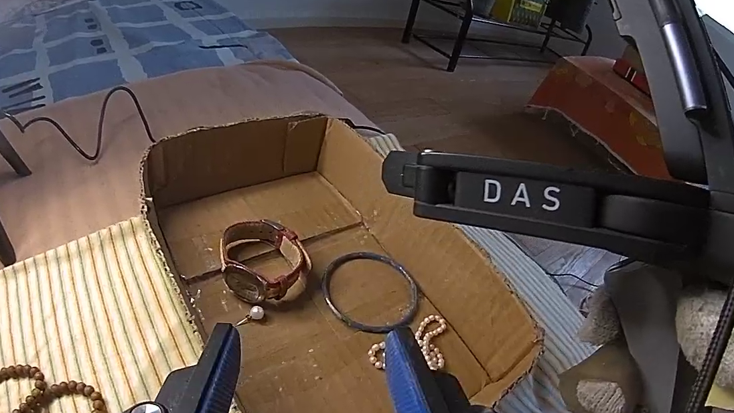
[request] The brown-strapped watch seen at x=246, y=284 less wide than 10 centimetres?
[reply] yes
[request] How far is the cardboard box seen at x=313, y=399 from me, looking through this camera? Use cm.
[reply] 22.7 centimetres
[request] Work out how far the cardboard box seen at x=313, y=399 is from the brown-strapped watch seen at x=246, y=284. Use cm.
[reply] 8.4 centimetres
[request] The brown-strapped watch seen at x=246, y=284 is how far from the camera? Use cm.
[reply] 26.0 centimetres
